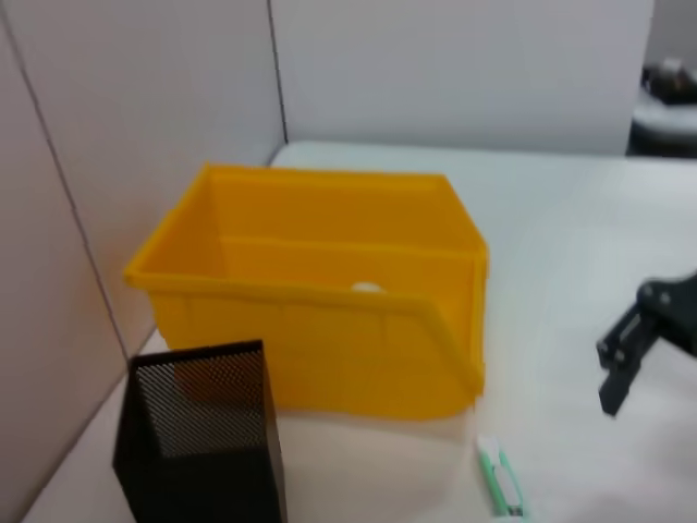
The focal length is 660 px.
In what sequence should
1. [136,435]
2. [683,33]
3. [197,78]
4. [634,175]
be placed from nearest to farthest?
[136,435] < [197,78] < [634,175] < [683,33]

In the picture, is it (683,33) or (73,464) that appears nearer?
(73,464)

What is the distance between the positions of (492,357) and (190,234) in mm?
241

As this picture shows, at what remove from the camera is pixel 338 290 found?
377 millimetres

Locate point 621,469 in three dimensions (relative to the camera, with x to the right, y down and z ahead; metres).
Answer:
(0.173, 0.127, 0.415)

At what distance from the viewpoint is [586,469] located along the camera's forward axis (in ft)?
1.365

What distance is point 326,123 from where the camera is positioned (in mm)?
812

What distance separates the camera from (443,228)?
19.48 inches

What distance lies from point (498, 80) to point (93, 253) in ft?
1.634

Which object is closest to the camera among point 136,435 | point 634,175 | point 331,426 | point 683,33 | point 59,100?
point 136,435

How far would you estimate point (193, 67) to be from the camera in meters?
0.574

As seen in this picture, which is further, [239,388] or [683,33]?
[683,33]

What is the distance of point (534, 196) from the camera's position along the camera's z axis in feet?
2.229

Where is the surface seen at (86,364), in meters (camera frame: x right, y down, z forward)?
(-0.174, 0.069, 0.457)

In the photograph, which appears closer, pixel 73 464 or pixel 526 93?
pixel 73 464

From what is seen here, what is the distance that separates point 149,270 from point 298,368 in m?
0.113

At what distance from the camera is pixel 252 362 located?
0.367 m

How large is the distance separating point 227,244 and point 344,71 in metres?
0.327

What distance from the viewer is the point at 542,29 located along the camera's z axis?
71.3 centimetres

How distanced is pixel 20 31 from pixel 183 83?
19.6cm

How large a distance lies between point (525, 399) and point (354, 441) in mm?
124

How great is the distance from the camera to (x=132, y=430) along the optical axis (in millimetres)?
330

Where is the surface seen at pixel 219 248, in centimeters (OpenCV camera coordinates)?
(-9.8, -1.2, 53.3)
